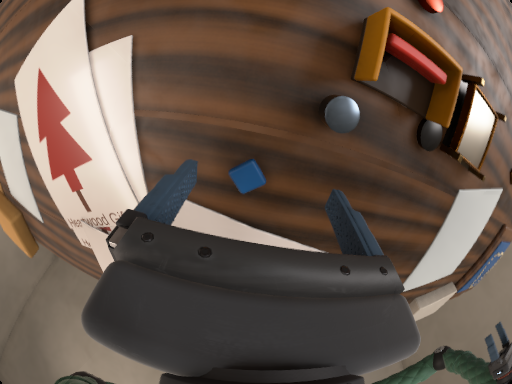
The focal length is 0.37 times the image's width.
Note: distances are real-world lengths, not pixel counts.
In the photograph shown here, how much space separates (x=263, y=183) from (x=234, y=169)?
2.8cm

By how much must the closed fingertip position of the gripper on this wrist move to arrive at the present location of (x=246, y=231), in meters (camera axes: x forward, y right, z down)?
(0.047, -0.017, 0.047)

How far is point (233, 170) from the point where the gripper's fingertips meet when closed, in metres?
0.031

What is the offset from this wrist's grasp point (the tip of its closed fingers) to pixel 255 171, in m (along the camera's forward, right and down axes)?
(0.007, -0.008, -0.012)

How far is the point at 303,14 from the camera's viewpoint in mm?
97

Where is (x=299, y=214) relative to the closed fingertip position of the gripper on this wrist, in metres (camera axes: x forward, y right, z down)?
(0.039, 0.037, 0.028)

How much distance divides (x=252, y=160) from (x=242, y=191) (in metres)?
0.030

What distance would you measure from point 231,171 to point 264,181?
0.030 metres

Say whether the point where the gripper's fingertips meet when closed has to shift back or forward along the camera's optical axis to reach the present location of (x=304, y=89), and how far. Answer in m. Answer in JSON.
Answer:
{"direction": "back", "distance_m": 0.023}

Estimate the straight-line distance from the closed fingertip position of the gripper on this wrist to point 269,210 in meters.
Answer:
0.045

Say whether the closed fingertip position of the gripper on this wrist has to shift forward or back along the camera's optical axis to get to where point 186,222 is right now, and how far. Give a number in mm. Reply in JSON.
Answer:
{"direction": "forward", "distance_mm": 45}

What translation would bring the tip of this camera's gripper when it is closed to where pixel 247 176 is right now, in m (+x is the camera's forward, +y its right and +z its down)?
(0.010, -0.015, -0.008)

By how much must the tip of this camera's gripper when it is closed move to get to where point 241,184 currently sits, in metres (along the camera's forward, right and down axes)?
(0.014, -0.020, -0.001)

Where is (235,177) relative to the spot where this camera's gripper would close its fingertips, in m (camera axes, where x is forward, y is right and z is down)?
(0.011, -0.025, -0.007)

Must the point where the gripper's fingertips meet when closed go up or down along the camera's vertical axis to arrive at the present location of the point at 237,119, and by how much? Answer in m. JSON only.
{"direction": "up", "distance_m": 0.052}

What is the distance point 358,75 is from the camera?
4.21 inches

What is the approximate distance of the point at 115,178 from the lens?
0.171 m

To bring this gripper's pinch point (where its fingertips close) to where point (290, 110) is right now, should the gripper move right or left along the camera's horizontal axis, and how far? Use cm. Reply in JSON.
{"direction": "right", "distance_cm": 2.0}

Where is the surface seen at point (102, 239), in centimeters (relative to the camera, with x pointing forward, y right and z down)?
(22.6, -24.0, 7.4)

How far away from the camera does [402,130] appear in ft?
0.451
